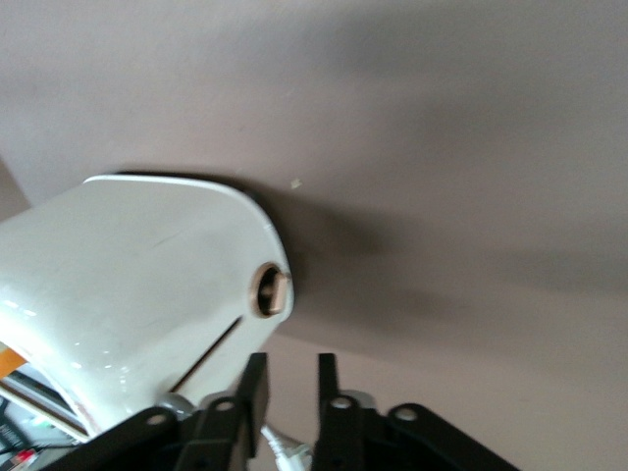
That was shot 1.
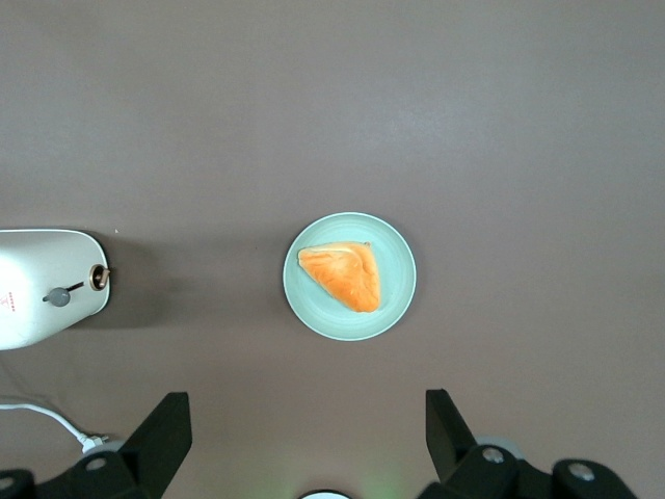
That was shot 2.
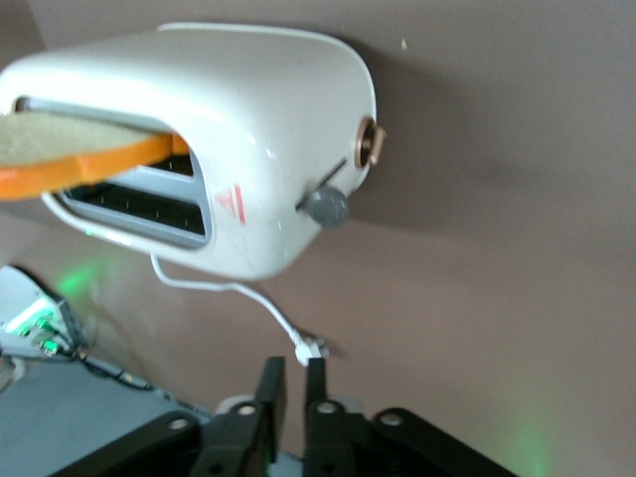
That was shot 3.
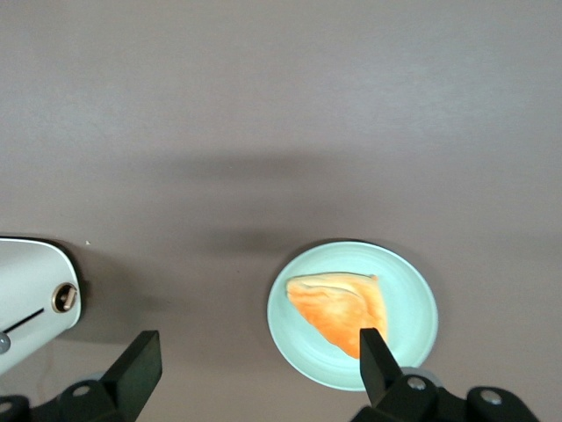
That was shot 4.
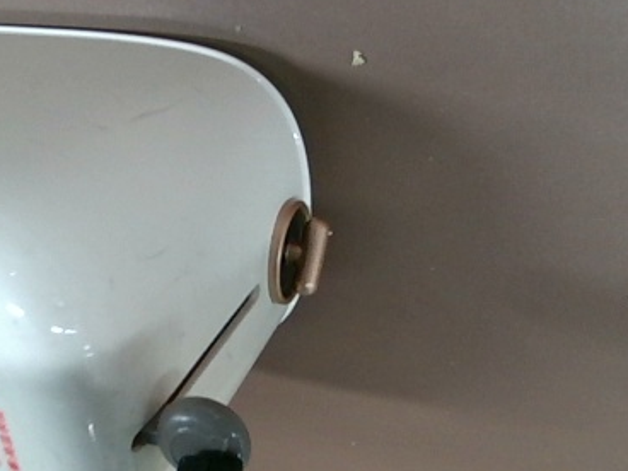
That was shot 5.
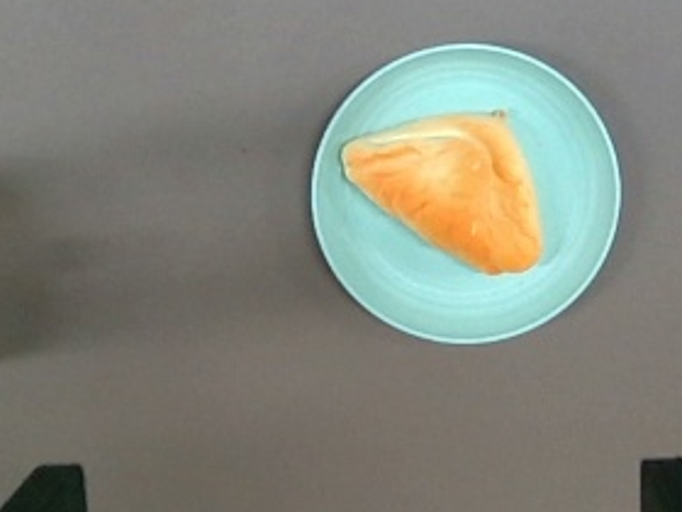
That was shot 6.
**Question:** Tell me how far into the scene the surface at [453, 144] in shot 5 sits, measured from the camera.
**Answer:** About 25.5 centimetres

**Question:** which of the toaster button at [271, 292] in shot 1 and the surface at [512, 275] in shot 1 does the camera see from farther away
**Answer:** The toaster button at [271, 292] in shot 1

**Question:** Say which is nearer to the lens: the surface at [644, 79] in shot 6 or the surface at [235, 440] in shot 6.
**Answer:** The surface at [644, 79] in shot 6

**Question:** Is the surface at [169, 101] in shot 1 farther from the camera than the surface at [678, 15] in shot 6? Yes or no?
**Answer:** No

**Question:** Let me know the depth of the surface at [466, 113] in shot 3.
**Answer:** About 28.9 centimetres

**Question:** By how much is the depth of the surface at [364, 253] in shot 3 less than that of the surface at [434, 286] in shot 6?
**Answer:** 23.8 centimetres

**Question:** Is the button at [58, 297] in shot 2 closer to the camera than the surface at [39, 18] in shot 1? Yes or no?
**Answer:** No

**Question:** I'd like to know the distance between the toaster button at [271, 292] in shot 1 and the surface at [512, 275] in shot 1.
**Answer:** About 15.5 centimetres

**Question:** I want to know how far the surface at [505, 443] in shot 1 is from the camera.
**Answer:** About 29.9 centimetres

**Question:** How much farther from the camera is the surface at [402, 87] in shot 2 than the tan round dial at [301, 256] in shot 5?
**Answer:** 33.3 centimetres

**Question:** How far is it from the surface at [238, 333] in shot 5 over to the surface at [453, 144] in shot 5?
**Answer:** About 11.1 centimetres

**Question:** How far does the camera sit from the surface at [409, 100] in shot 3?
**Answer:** About 30.0 centimetres

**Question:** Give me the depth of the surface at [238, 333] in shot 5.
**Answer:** About 20.9 centimetres

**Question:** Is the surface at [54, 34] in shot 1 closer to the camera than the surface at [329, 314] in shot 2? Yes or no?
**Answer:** Yes

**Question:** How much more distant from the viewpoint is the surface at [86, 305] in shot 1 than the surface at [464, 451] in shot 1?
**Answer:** About 9.8 centimetres

